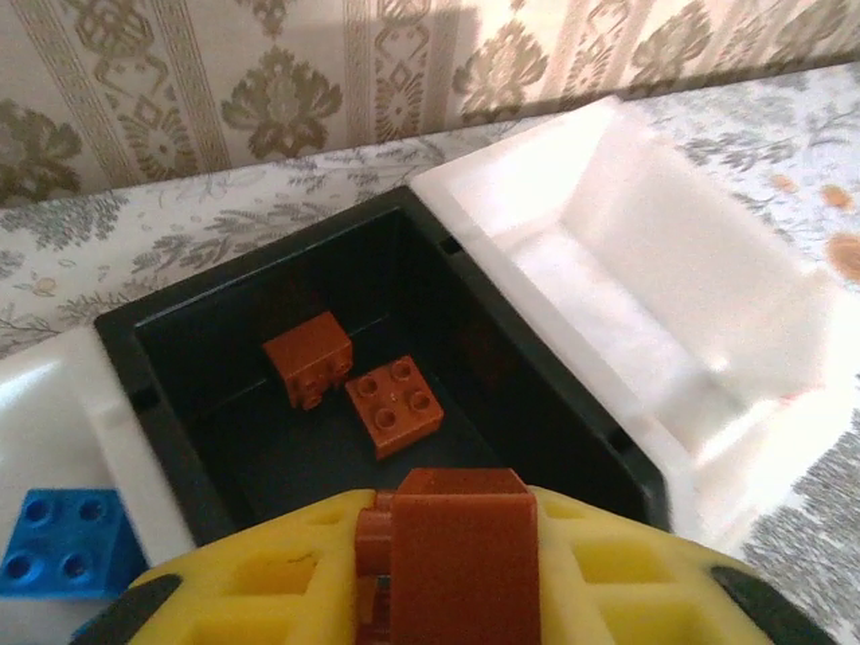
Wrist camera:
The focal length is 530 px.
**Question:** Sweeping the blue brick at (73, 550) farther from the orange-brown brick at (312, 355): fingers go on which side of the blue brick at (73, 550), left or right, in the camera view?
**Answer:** right

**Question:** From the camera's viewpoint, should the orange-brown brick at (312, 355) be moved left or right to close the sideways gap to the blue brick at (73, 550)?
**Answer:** left

